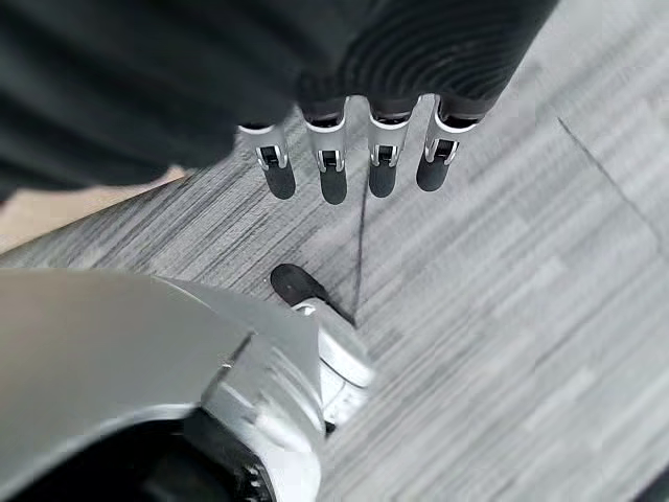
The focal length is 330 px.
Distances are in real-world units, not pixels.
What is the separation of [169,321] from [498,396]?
0.645 metres

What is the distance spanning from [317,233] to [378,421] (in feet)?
1.202

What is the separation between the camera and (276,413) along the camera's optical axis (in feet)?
0.550

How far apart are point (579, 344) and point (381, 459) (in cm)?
42.5

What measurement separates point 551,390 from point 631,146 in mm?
470

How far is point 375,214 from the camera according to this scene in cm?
60.8

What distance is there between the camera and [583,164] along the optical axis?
0.603 metres

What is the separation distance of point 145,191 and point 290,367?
1.753 feet

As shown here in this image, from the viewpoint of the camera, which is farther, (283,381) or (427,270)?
(427,270)

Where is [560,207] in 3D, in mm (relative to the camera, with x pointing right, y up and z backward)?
(440, 110, -606)

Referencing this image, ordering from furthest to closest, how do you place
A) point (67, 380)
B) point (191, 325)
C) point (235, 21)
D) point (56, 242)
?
point (56, 242) → point (191, 325) → point (67, 380) → point (235, 21)

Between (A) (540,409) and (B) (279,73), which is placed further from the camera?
(A) (540,409)

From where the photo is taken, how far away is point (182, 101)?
0.253 feet

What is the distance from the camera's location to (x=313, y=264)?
609 mm

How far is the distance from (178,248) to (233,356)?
49.0cm

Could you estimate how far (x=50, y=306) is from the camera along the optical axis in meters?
0.133

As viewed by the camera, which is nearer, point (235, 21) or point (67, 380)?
point (235, 21)

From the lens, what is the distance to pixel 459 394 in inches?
24.24

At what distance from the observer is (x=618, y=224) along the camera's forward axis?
0.609m

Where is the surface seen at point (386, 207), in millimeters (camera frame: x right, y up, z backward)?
(123, 110, -607)

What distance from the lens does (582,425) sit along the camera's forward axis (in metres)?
0.618

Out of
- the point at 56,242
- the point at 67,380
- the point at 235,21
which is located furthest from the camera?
the point at 56,242

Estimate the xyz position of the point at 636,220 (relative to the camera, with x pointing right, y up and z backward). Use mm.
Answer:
(584, 88, -609)
